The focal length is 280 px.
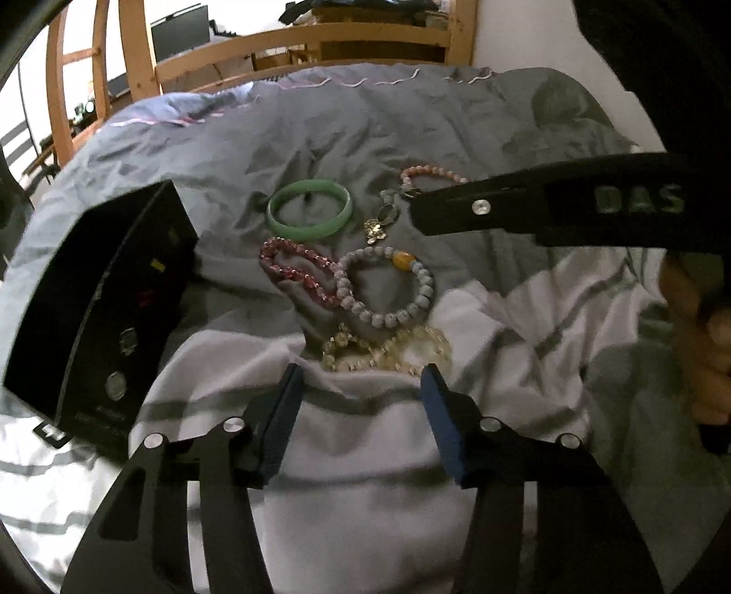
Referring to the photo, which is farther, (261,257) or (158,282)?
(261,257)

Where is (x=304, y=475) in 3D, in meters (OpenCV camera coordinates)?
(-0.024, 0.070, 0.098)

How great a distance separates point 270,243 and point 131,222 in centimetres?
12.9

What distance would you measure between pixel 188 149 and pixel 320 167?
0.224 m

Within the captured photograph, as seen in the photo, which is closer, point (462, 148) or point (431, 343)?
point (431, 343)

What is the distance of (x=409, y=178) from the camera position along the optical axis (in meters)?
0.249

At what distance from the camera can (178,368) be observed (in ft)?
0.377

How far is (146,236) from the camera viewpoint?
0.436 ft

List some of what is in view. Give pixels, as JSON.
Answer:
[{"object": "clear bead bracelet", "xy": [389, 352]}]

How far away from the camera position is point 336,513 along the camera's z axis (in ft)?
0.255

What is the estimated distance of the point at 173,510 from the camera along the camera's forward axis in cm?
4.3

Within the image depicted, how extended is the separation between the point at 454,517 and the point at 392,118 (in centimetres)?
42.0

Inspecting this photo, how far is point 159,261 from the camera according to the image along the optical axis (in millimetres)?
147

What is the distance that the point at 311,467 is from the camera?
10.4 centimetres

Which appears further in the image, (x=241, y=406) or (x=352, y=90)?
(x=352, y=90)

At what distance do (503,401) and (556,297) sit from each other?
11.4cm

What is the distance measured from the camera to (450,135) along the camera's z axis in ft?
0.961

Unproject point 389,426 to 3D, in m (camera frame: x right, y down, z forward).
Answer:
(0.012, 0.056, 0.121)
